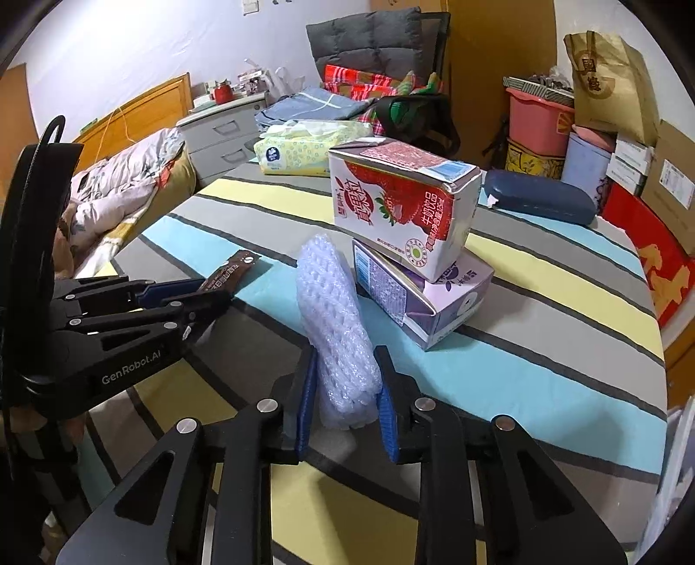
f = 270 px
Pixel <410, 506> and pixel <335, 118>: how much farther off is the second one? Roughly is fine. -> 47cm.
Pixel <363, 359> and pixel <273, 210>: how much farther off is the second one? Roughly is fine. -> 16cm.
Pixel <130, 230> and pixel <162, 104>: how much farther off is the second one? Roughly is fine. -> 35cm.
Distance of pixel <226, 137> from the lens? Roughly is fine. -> 91cm.
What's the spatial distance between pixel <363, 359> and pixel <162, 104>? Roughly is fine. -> 163cm.
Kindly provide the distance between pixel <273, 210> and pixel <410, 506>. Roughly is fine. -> 26cm.
